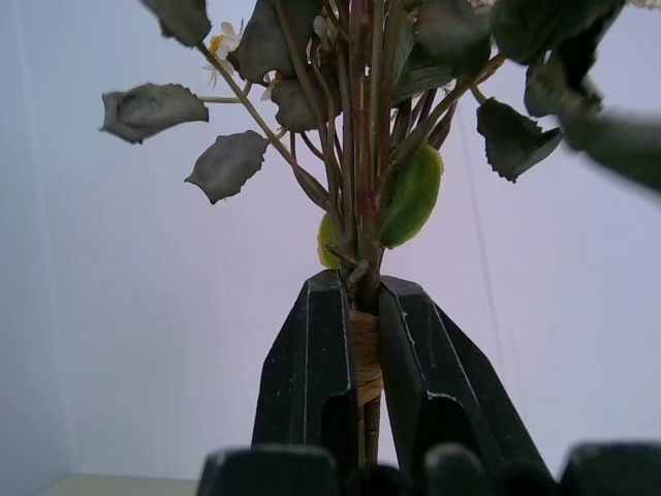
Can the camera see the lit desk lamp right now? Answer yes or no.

no

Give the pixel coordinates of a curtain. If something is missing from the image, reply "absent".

absent

